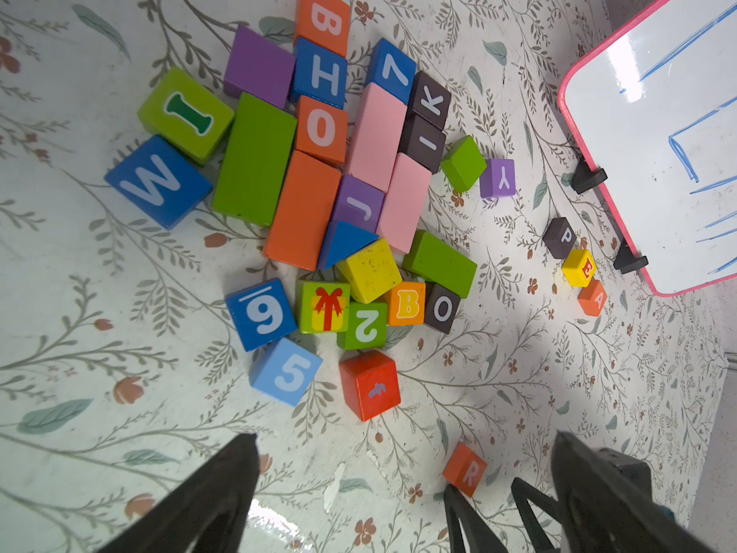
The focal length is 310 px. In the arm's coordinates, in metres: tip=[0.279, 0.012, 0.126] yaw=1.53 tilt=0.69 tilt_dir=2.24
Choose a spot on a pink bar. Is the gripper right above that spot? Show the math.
Pink bar: at (411, 179)
Where the gripper would land: (317, 357)
Error right in the picture ≈ 0.068 m
Error up in the picture ≈ 0.108 m
Picture right, in the arm's axes = (cos(yaw), sin(yaw)) = (cos(1.53), sin(1.53)) = (0.041, 0.999)
Picture up, in the arm's axes = (-sin(yaw), cos(yaw)) = (-0.999, 0.041)
Move = error right * picture right + error up * picture up = 0.068 * (0.041, 0.999) + 0.108 * (-0.999, 0.041) = (-0.105, 0.072) m
Target = tip + move = (0.279, 0.012) + (-0.105, 0.072) = (0.174, 0.084) m
Distance to move = sqrt((-0.105)^2 + 0.072^2) = 0.127 m
Lined up (within 0.02 m)? 0.127 >= 0.02, so no
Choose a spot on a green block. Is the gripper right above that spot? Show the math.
Green block: at (183, 114)
Where the gripper would land: (317, 357)
Error right in the picture ≈ -0.061 m
Error up in the picture ≈ 0.120 m
Picture right, in the arm's axes = (cos(yaw), sin(yaw)) = (cos(1.53), sin(1.53)) = (0.041, 0.999)
Picture up, in the arm's axes = (-sin(yaw), cos(yaw)) = (-0.999, 0.041)
Move = error right * picture right + error up * picture up = -0.061 * (0.041, 0.999) + 0.120 * (-0.999, 0.041) = (-0.122, -0.056) m
Target = tip + move = (0.279, 0.012) + (-0.122, -0.056) = (0.157, -0.044) m
Distance to move = sqrt((-0.122)^2 + (-0.056)^2) = 0.134 m
Lined up (within 0.02 m)? 0.134 >= 0.02, so no
